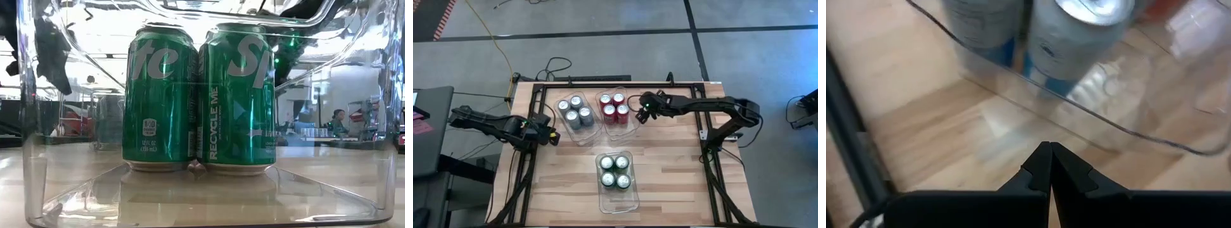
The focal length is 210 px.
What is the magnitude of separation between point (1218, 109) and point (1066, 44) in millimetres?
270

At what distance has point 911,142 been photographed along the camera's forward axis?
0.210m

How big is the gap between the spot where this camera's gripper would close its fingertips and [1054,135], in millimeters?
124

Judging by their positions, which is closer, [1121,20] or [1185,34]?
[1121,20]

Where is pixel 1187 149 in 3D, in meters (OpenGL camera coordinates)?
(0.194, -0.041, -0.251)

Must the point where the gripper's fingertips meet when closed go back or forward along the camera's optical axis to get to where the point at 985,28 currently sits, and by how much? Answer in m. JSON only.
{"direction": "forward", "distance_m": 0.048}

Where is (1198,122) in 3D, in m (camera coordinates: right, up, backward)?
(0.217, -0.009, -0.262)

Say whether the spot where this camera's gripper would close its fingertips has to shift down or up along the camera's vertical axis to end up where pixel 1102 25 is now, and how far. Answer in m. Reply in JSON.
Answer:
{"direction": "up", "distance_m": 0.071}

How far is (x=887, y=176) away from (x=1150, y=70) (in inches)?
13.04

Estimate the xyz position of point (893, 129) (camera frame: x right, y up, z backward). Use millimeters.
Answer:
(-143, -14, -210)

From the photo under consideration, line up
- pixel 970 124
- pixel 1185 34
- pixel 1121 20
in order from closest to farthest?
pixel 1121 20, pixel 970 124, pixel 1185 34

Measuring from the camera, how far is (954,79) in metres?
0.231

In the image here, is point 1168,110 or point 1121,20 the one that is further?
point 1168,110

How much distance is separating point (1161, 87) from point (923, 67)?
29.7 cm

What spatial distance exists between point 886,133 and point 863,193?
5.8 cm

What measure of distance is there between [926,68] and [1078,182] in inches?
8.86

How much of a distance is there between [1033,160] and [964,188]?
154 millimetres

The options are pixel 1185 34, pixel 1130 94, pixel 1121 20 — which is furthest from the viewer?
pixel 1185 34

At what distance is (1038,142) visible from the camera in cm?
22.8

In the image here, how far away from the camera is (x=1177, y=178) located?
241mm

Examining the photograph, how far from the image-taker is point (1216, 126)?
265 millimetres

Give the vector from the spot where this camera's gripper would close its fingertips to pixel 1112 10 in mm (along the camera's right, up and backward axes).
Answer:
(37, 80, -7)

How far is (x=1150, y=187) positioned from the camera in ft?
0.767

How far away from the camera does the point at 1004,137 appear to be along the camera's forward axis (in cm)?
22.4

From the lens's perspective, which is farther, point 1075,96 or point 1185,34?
point 1185,34

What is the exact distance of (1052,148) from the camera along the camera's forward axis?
0.307ft

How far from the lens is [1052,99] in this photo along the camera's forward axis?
24.1 centimetres
